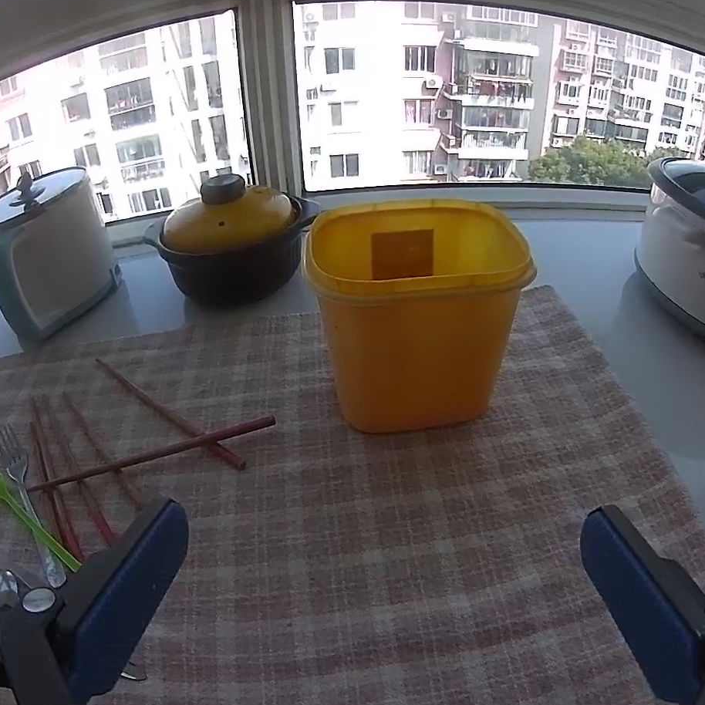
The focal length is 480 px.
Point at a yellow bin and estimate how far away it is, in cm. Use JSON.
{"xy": [416, 322], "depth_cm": 27.6}
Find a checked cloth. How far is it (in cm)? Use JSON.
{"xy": [377, 600], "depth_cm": 26.1}
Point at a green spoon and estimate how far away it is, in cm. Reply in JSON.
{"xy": [30, 515], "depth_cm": 28.6}
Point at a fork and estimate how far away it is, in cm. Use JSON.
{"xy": [18, 473], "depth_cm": 31.6}
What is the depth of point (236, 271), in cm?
44.6
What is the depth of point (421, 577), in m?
0.273
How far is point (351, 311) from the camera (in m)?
0.269
